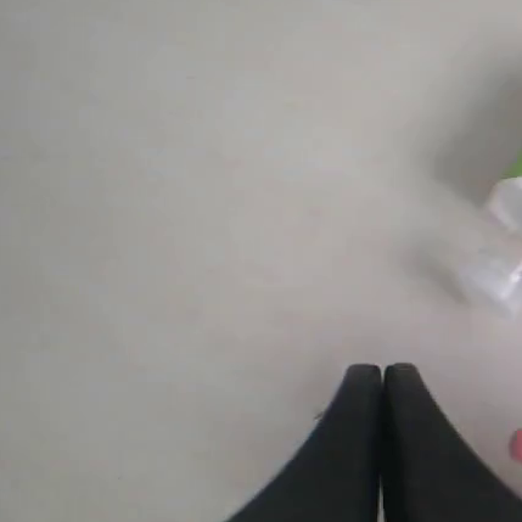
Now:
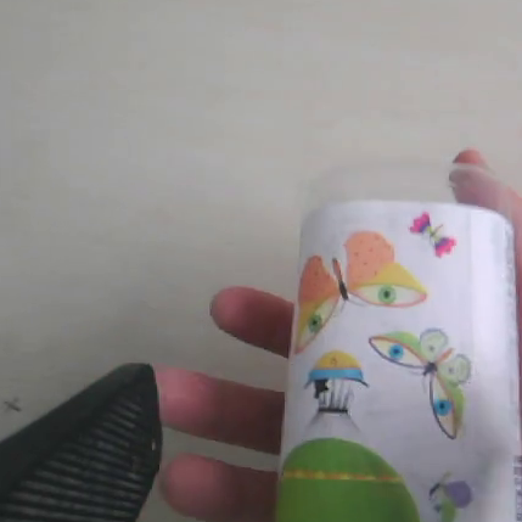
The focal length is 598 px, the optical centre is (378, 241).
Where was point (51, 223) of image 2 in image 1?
[368, 274]
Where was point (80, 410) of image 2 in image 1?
on the gripper
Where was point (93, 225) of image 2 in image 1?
[400, 286]
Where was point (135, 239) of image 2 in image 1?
[432, 308]
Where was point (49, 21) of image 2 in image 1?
[389, 97]
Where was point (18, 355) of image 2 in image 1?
[330, 375]
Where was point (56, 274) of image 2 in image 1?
[366, 318]
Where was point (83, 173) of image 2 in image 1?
[398, 239]
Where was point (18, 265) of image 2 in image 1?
[339, 302]
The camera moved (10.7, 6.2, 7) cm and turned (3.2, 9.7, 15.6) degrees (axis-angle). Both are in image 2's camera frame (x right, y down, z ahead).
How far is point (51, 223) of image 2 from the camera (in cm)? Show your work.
Same point in image 1: (368, 274)
Lens distortion: small
With the camera's turn undone = (368, 274) rotated by (-3.2, -9.7, -15.6) degrees = (281, 324)
Shift in x = 281 − 51 = 230 px
Pixels from centre = 281 − 378 = -97 px
Depth = (focal length × move right − pixels from centre × move ahead) / shift = (598 × 10.7 − (-97) × 7) / 230 = (6398.6 − (-679)) / 230 = 7077.6 / 230 = 30.8 cm
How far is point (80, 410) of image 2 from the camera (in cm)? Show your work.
Same point in image 1: it moves with the camera, so can't triangulate
Estimated depth ≈ 9.5 cm
